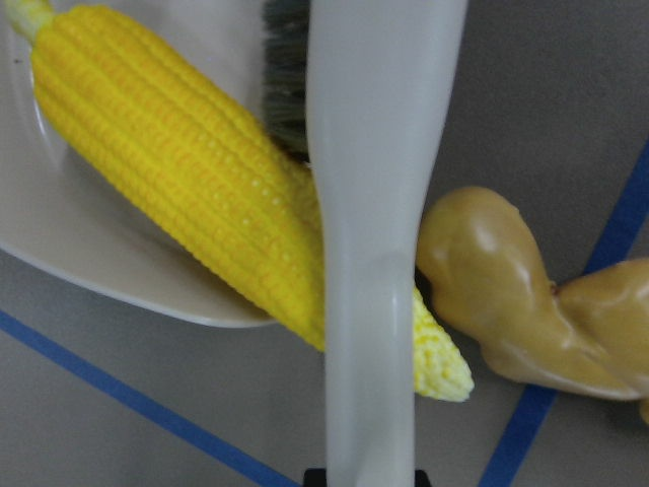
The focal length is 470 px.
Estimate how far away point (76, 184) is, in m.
0.214
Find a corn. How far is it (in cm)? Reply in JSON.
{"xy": [186, 152], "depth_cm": 14.9}
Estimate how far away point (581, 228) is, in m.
0.162
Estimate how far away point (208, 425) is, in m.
0.213
